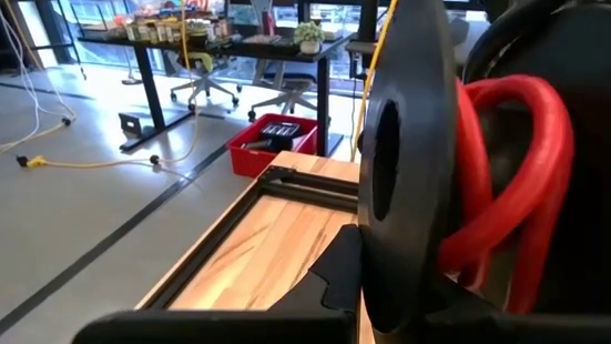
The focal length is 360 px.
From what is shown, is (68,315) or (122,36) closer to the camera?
(68,315)

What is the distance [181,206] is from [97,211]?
18.46 inches

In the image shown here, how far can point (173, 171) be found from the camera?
242.0 cm

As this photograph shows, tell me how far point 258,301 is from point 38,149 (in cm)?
294.5

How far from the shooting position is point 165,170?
243.6 centimetres

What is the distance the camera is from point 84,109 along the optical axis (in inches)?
133.56

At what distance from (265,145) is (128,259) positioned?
3.337 ft

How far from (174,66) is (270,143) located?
6.564ft

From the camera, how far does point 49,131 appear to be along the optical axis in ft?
9.772

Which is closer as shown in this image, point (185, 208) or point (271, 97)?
point (185, 208)

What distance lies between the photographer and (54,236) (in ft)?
6.195

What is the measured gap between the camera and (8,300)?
5.078ft

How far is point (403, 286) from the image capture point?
0.065 meters

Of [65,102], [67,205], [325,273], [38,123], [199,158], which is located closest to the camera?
[325,273]

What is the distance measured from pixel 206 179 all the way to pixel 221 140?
0.552 m

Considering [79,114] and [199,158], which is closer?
[199,158]

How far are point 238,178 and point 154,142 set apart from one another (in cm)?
88.1

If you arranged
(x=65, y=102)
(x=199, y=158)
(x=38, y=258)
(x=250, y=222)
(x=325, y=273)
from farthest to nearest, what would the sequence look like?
(x=65, y=102), (x=199, y=158), (x=38, y=258), (x=250, y=222), (x=325, y=273)

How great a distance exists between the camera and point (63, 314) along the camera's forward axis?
1476 mm

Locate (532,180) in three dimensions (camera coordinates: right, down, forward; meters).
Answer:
(0.045, 0.002, 0.068)

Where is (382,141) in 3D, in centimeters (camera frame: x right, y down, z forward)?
(2.1, -0.8, 9.9)

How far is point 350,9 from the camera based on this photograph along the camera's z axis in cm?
315.5

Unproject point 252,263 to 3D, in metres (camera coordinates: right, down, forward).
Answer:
(-0.081, 0.142, 0.554)
